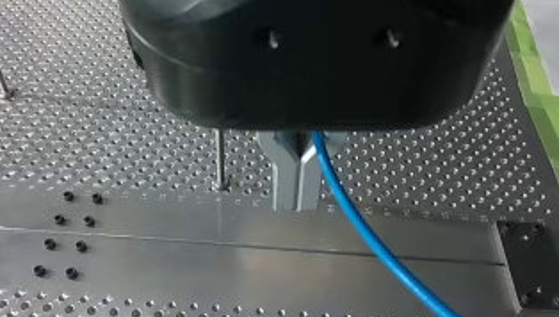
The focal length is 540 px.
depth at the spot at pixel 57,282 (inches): 19.5
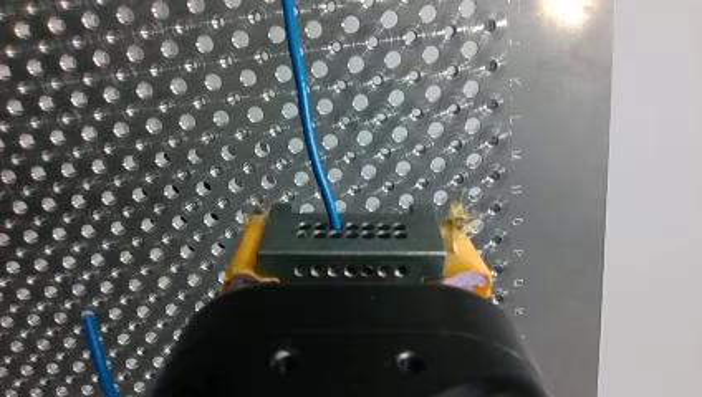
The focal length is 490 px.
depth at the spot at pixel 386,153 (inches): 11.3
